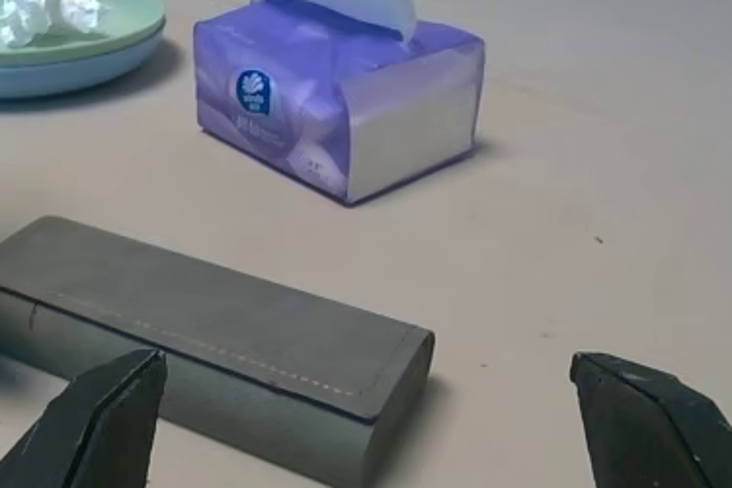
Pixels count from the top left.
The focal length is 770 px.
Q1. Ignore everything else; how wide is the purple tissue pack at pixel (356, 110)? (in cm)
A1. ~8 cm

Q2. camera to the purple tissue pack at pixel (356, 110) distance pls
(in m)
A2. ~0.33 m

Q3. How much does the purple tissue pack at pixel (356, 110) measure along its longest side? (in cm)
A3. ~14 cm

